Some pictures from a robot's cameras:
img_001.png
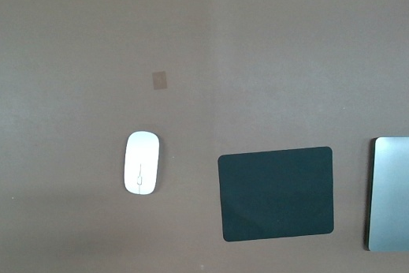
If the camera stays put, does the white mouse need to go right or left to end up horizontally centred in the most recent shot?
right

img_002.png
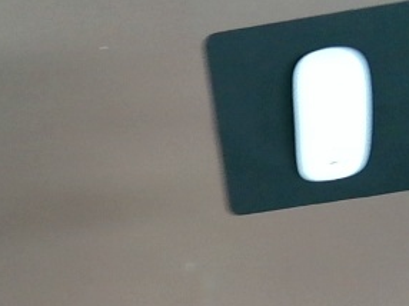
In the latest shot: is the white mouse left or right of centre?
right

